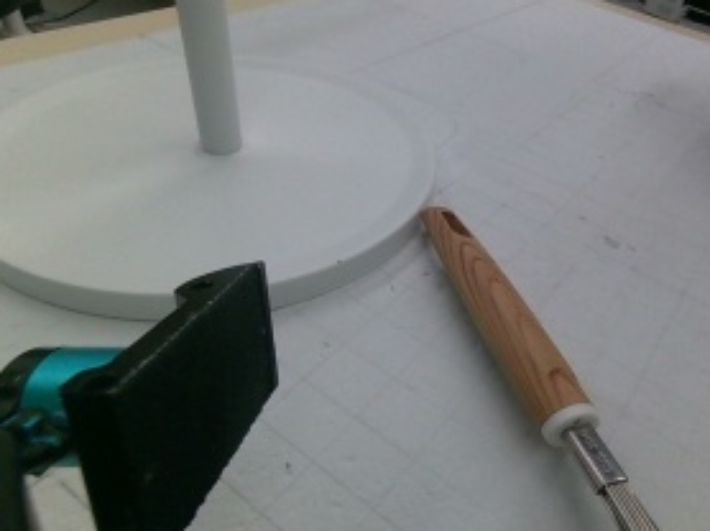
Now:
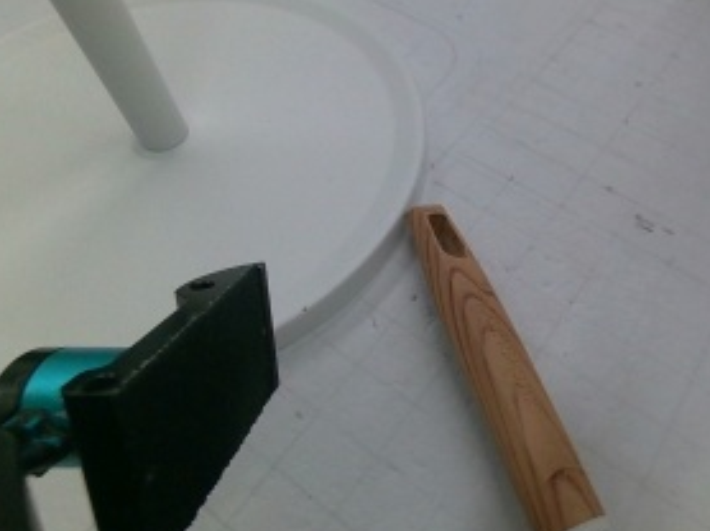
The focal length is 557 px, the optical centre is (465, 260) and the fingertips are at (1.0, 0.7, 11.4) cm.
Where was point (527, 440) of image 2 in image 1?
[529, 349]
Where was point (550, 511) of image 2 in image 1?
[550, 396]
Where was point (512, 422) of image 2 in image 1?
[516, 339]
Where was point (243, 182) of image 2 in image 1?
[286, 181]
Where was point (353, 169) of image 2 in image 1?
[378, 181]
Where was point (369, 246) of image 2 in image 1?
[391, 228]
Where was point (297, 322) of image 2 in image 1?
[331, 273]
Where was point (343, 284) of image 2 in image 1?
[369, 252]
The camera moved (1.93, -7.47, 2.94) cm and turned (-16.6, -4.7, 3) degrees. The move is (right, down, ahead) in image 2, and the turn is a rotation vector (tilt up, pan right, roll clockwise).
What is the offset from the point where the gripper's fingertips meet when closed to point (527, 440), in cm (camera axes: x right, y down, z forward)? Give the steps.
In image 1: (529, 349)
Lens distortion: small
Without the rotation = (529, 349) rotated by (16.6, 4.7, -3) degrees = (576, 182)
Parallax in y = 182 - 440 = -258 px
Pixels from centre = 182 - 260 = -78 px
Depth = (focal length · move down - pixels from centre · move ahead) / parallax = (557 · (-7.47) - (-78) · 2.94) / (-258) = (-4160.79 - (-229.32)) / (-258) = -3931.47 / (-258) = 15.2 cm
Right of the camera = (x - centre x) · depth / focal length = (527 - 465) · 15.2 / 557 = 1.7 cm
Down from the camera = (y - centre y) · depth / focal length = (440 - 260) · 15.2 / 557 = 4.9 cm
From the fingertips = (right, down, depth) - fingertips = (1.7, 4.9, 15.2) - (1.0, 0.7, 11.4) = (0.7, 4.2, 3.8) cm
Between the fingers? no
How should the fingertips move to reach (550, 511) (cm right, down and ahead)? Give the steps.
In image 1: (550, 396)
Lens distortion: small
Without the rotation = (550, 396) rotated by (16.6, 4.7, -3) degrees = (598, 227)
Parallax in y = 227 - 511 = -284 px
Pixels from centre = 227 - 260 = -33 px
Depth = (focal length · move down - pixels from centre · move ahead) / parallax = (557 · (-7.47) - (-33) · 2.94) / (-284) = (-4160.79 - (-97.02)) / (-284) = -4063.77 / (-284) = 14.3 cm
Right of the camera = (x - centre x) · depth / focal length = (550 - 465) · 14.3 / 557 = 2.2 cm
Down from the camera = (y - centre y) · depth / focal length = (511 - 260) · 14.3 / 557 = 6.4 cm
From the fingertips = (right, down, depth) - fingertips = (2.2, 6.4, 14.3) - (1.0, 0.7, 11.4) = (1.2, 5.7, 2.9) cm
Between the fingers? no
